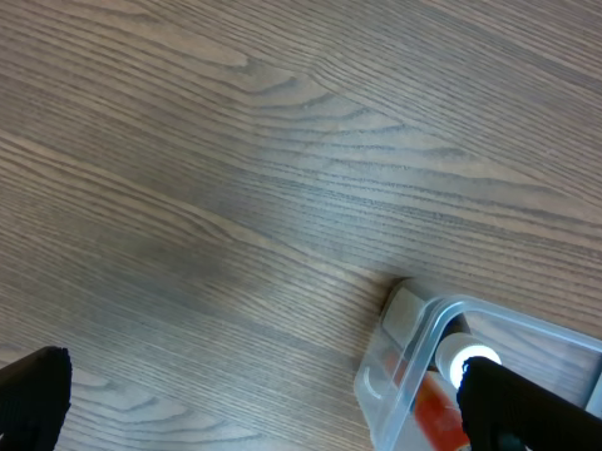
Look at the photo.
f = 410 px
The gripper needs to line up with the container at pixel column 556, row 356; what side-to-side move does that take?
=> Right 25.2cm
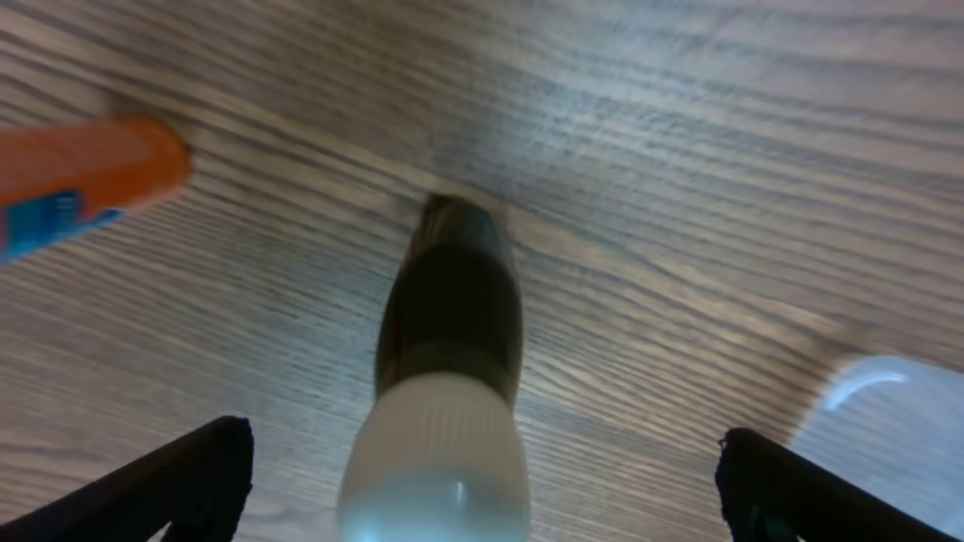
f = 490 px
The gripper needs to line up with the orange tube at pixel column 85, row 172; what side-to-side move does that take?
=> Left 9.6cm
